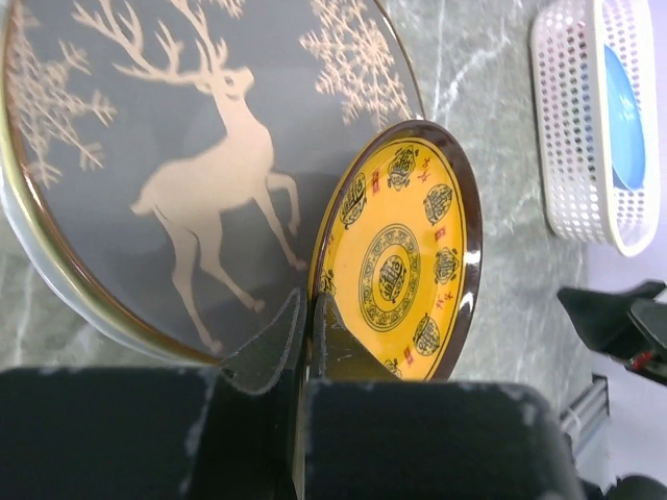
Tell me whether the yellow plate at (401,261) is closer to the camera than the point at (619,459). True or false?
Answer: True.
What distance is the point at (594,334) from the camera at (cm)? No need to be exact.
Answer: About 41 cm from the camera.
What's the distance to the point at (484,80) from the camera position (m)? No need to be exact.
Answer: It's about 0.45 m away.
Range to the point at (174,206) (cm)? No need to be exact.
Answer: Depth: 16 cm.
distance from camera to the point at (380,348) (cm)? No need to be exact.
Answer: Its depth is about 21 cm.
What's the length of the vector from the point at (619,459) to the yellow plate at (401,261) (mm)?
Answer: Approximately 786 mm.
